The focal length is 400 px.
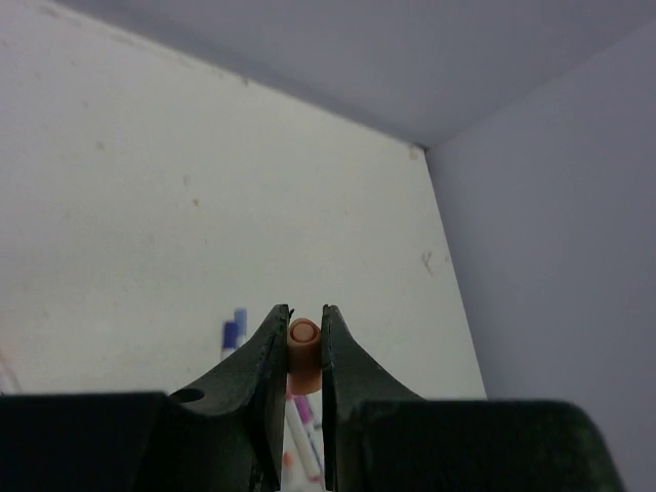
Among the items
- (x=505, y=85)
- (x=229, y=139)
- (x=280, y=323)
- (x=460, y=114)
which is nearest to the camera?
(x=280, y=323)

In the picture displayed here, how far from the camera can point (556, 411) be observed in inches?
1.33

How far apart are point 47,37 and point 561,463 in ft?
1.741

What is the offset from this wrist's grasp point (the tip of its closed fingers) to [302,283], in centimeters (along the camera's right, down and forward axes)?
(-3.3, 2.0, 37.3)

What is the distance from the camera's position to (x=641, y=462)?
0.605 meters

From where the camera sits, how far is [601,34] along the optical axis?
2.114 ft

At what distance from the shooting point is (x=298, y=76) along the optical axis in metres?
0.613

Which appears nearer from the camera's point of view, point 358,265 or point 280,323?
point 280,323

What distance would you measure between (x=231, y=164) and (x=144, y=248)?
163 mm

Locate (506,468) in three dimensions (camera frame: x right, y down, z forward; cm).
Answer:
(1.3, 1.7, 3.1)

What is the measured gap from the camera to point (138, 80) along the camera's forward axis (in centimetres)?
45.2

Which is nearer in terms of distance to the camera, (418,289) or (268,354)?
(268,354)

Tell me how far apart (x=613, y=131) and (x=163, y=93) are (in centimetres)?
70.5

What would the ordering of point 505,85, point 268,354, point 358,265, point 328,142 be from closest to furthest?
point 268,354, point 358,265, point 328,142, point 505,85

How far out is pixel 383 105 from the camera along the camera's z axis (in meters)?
0.724

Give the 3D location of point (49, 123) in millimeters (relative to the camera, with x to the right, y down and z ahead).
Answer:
(-269, -119, 373)

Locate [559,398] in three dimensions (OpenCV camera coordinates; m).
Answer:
(0.392, 0.260, 0.690)

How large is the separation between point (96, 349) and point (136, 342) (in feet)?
0.108

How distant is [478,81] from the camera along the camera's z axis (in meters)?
0.706

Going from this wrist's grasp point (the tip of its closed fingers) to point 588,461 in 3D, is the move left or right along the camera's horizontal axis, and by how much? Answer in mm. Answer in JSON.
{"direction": "right", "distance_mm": 28}

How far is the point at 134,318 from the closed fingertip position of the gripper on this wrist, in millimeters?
286

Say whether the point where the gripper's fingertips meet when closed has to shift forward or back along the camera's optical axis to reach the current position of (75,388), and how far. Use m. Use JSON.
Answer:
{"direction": "forward", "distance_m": 0.173}

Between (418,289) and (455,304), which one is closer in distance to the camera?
(418,289)

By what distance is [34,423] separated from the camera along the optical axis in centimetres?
3.2

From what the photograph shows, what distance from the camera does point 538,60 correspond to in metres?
0.680

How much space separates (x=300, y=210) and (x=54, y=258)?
300 mm

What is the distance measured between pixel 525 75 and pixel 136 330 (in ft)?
2.422
